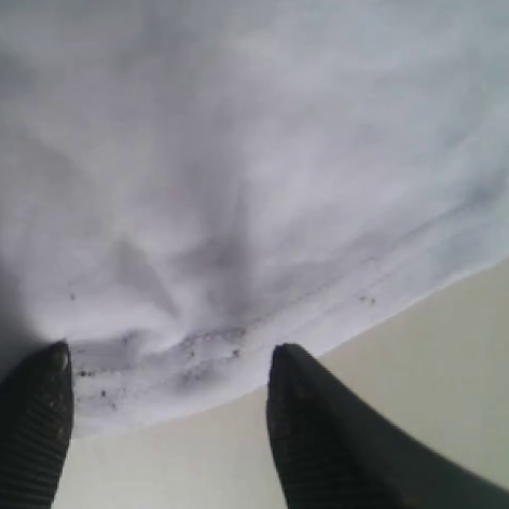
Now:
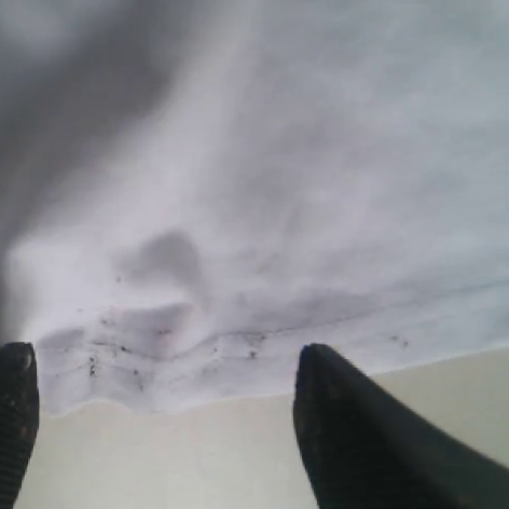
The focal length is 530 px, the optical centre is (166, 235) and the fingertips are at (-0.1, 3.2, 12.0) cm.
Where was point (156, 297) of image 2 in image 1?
[114, 309]
